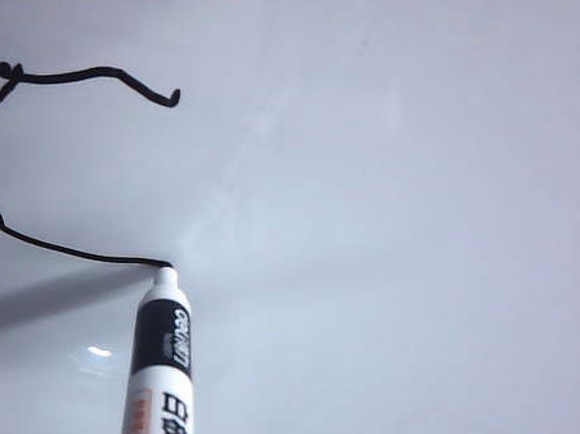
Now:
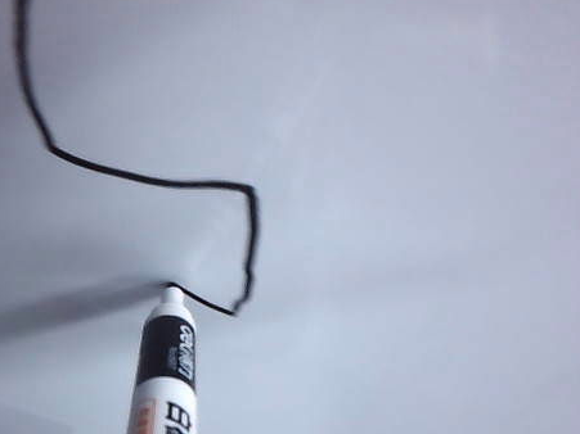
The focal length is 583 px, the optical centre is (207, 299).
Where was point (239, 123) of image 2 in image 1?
[156, 215]
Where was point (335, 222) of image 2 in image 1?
[233, 290]
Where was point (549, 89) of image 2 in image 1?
[377, 204]
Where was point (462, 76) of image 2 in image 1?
[317, 193]
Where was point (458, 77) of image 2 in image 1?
[314, 193]
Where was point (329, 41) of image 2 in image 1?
[222, 164]
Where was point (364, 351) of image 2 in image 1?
[262, 390]
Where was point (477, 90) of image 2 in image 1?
[328, 202]
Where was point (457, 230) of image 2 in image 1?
[324, 298]
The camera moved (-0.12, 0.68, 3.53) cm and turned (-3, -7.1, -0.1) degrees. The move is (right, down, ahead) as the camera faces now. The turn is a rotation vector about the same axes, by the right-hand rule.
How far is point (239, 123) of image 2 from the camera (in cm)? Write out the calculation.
Same point in image 1: (156, 215)
Lens distortion: small
Corrected for the turn = (156, 215) rotated by (3, 7.1, 0.1) degrees = (228, 184)
Parallax in y = 184 - 123 = 61 px
Pixels from centre = 184 - 299 = -115 px
Depth = (focal length * move down - pixels from centre * move ahead) / parallax = (583 * 0.68 - (-115) * 3.53) / 61 = (396.44 - (-405.95)) / 61 = 802.39 / 61 = 13.2 cm
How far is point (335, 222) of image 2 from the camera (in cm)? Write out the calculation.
Same point in image 1: (233, 290)
Lens distortion: small
Corrected for the turn = (233, 290) rotated by (3, 7.1, 0.1) degrees = (306, 259)
Parallax in y = 259 - 222 = 37 px
Pixels from centre = 259 - 299 = -40 px
Depth = (focal length * move down - pixels from centre * move ahead) / parallax = (583 * 0.68 - (-40) * 3.53) / 37 = (396.44 - (-141.2)) / 37 = 537.64 / 37 = 14.5 cm
